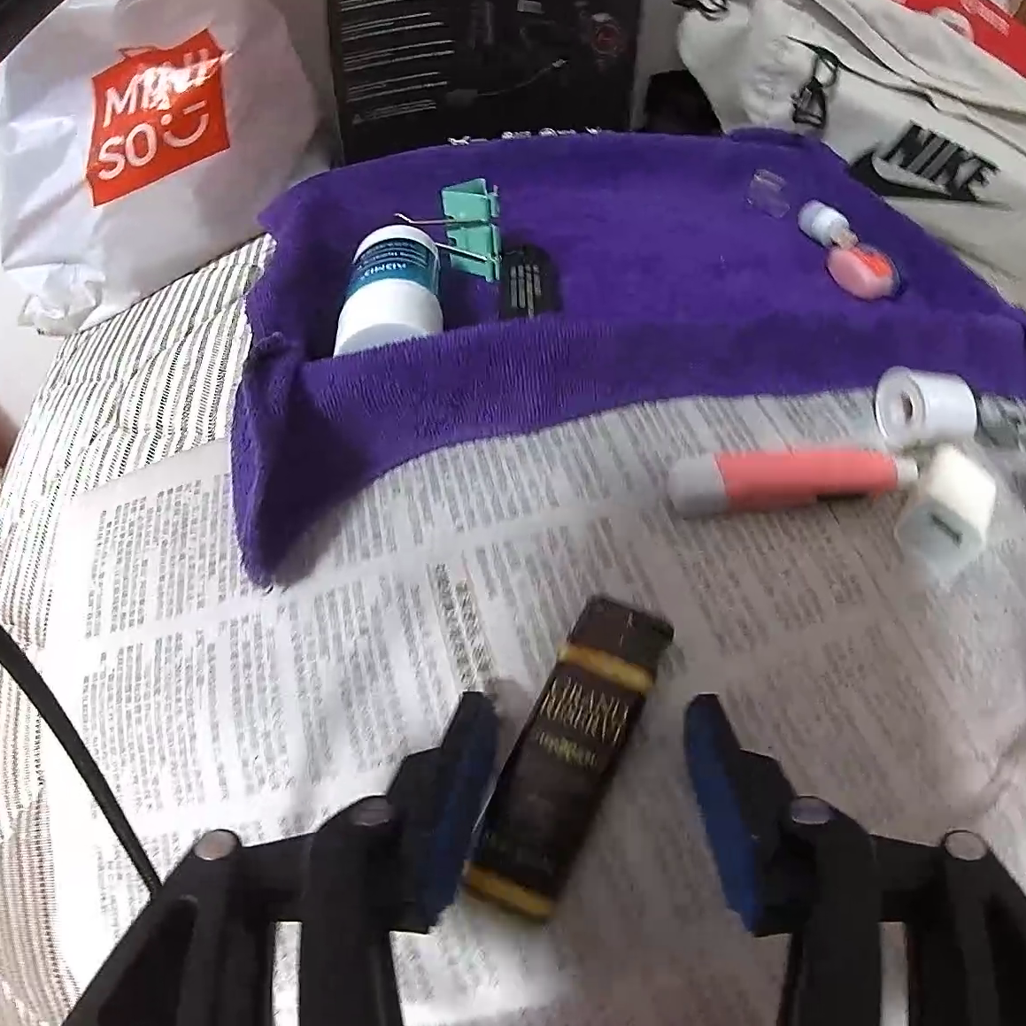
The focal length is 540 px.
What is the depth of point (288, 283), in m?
0.163
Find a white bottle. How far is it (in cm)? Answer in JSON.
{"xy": [389, 304], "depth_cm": 14.4}
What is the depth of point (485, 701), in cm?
11.3
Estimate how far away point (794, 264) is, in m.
0.236
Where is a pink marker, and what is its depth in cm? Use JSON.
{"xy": [748, 480], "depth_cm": 15.1}
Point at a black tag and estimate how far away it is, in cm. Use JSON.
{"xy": [527, 268], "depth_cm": 19.4}
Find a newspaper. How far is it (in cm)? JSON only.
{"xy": [979, 699], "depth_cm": 12.9}
